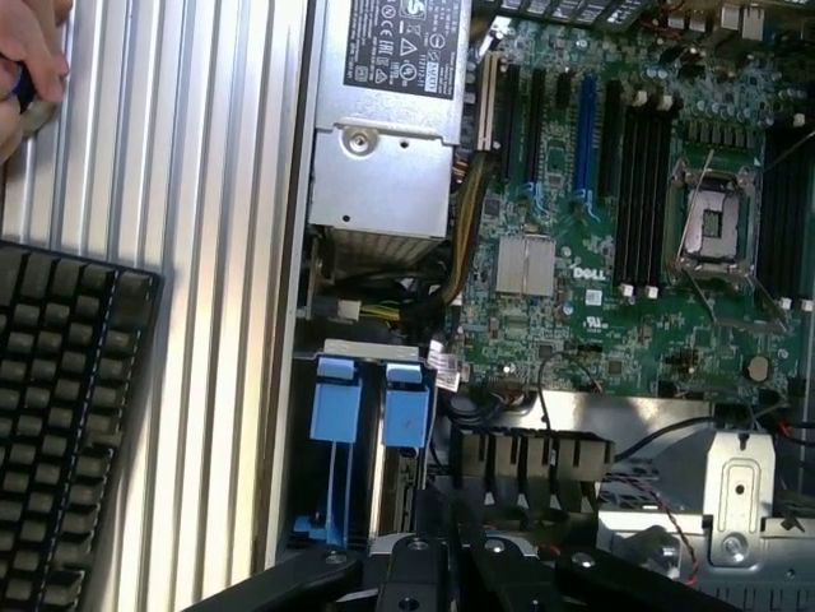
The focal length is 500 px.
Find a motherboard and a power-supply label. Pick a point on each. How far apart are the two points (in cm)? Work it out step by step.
Motherboard: at (596, 295), depth ≈ 38.6 cm
Power-supply label: at (400, 45), depth ≈ 22.4 cm
Offset in the image plane ≈ 18.4 cm
Depth offset = 38.6 - 22.4 = 16.2 cm
Distance = sqrt(offset in the image plane^2 + depth offset^2) = sqrt(18.4^2 + 16.2^2) = 24.5 cm
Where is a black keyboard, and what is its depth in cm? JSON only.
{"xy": [64, 420], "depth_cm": 33.0}
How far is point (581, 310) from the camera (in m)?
0.385
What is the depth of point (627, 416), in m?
0.403
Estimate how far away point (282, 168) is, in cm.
38.2
